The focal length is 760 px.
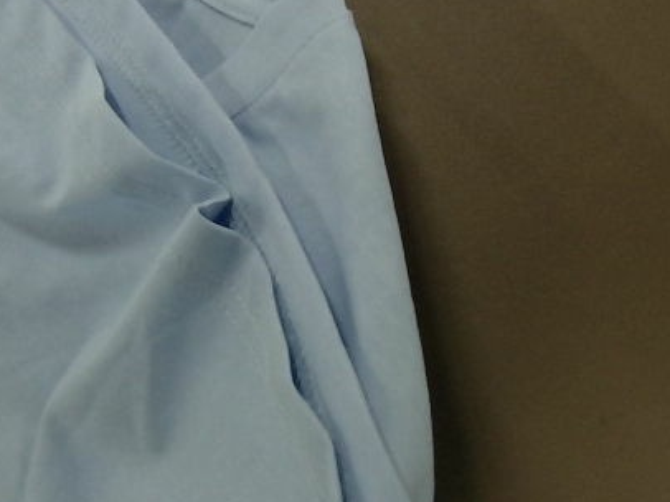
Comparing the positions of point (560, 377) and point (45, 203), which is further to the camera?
point (45, 203)

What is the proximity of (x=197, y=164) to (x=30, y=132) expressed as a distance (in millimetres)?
58

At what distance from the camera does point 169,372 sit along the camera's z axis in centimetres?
23.3

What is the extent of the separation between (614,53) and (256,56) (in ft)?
0.345

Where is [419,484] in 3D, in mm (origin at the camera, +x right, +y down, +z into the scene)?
(20, 56, 185)

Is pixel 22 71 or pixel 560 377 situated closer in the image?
pixel 560 377

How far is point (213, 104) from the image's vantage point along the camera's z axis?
9.21 inches

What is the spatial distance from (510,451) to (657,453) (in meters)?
0.040

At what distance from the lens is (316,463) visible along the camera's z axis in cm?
20.7

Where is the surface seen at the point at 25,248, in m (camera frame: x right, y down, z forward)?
(-0.100, -0.001, 0.244)

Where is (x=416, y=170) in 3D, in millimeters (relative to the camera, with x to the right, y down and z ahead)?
(24, -24, 228)

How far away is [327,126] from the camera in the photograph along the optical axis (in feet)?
0.738

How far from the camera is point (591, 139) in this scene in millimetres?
220

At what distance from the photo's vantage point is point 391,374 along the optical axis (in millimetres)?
197

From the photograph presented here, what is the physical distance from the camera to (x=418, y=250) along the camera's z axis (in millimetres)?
228

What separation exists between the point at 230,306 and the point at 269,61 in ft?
0.250

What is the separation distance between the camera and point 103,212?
0.240m

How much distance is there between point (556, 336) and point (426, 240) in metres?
0.046

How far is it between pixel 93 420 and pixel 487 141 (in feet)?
0.487

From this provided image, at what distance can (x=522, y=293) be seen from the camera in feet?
0.733

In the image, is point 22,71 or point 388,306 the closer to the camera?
point 388,306
